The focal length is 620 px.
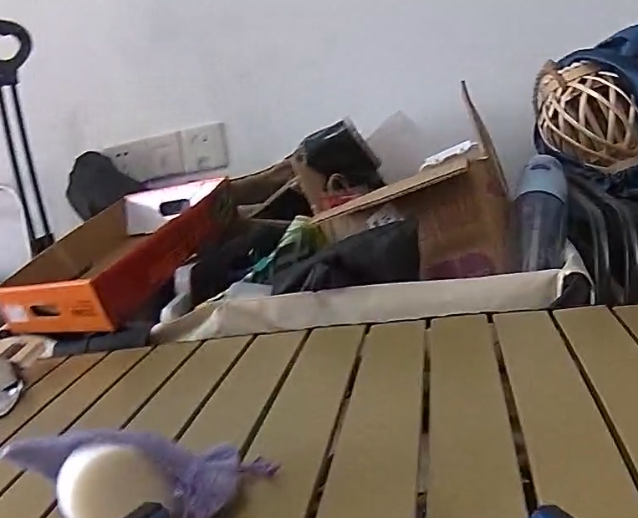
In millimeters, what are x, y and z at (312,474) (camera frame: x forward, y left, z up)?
(354, 5, -128)

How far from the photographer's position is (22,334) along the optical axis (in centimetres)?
79.7

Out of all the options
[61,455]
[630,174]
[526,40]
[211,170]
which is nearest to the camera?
[61,455]

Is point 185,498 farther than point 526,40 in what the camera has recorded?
No

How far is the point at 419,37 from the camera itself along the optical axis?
107.7cm

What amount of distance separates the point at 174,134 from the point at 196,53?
6.56 inches

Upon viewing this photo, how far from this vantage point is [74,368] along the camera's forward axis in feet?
2.130

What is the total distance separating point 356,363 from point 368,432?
0.429 ft

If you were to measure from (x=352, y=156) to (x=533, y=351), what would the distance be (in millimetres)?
572

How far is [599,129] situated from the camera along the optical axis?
0.908m

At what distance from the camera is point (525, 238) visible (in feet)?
2.342

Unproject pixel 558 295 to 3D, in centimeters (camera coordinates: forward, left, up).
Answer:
(61.0, -24.7, -3.2)

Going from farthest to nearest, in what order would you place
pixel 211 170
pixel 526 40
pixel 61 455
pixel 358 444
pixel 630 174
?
pixel 211 170
pixel 526 40
pixel 630 174
pixel 358 444
pixel 61 455

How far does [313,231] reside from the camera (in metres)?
0.856

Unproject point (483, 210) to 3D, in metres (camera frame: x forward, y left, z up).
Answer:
(0.741, -0.199, 0.063)

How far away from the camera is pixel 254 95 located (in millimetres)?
1153

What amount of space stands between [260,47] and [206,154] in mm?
233

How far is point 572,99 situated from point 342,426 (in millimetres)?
752

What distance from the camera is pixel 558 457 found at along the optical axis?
32.3cm

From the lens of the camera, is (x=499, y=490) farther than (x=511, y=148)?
No

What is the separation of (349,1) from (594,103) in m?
0.474

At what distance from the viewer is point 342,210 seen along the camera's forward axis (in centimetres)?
71.3
